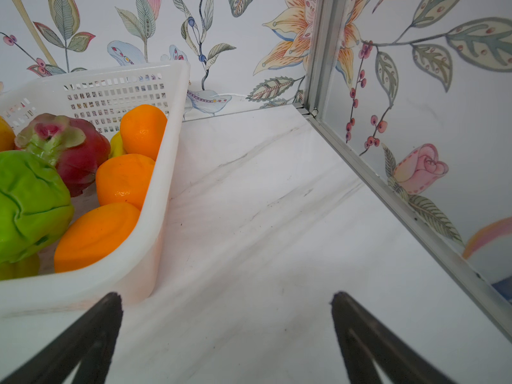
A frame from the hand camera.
> Give the two-axis move, ignoring depth, that centers the gripper on the fruit @ x=24, y=186. Roughly is fine.
Left by 5 inches, then up by 1 inch
> Work out how far the gripper fingertips are from the white basket @ x=164, y=166. Roughly is fine.
4 inches
> Give me the range from the camera to the fruit @ x=24, y=186. Roughly is fine.
5 inches
